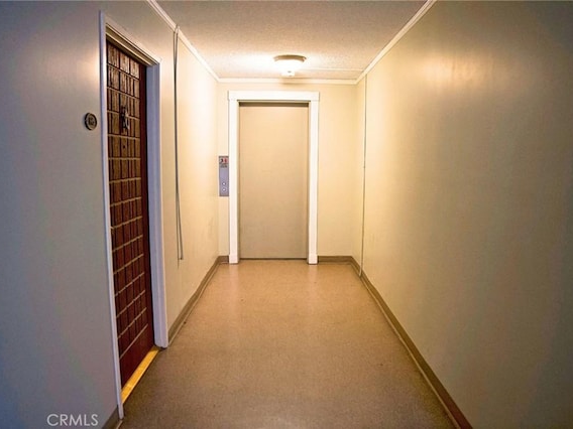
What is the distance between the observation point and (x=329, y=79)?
5300 millimetres

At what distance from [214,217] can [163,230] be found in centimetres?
223

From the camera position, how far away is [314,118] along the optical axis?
540cm

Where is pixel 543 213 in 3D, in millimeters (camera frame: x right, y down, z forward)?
(809, -2, 1421)

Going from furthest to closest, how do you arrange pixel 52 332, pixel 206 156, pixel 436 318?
pixel 206 156, pixel 436 318, pixel 52 332

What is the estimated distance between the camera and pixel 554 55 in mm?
1384

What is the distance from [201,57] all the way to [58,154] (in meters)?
2.80

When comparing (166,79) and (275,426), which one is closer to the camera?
(275,426)

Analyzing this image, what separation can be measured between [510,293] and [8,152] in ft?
5.67

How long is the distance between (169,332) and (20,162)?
2.07 meters

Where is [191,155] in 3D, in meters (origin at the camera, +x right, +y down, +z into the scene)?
(-0.79, -0.49, 3.81)

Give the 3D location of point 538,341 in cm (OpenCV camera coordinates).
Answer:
(80, 41, 144)

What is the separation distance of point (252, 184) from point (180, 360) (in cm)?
305

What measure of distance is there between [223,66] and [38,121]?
3.34 meters

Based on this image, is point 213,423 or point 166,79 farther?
point 166,79

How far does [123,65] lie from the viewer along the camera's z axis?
8.11 feet

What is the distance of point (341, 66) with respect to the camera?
181 inches

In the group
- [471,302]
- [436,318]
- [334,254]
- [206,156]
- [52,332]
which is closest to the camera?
[52,332]

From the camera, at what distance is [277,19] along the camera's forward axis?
3.00 meters

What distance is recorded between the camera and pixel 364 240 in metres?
4.83

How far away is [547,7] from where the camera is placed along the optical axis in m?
1.43

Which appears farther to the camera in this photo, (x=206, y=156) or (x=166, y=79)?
(x=206, y=156)

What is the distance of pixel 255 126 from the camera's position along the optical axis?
18.4 feet
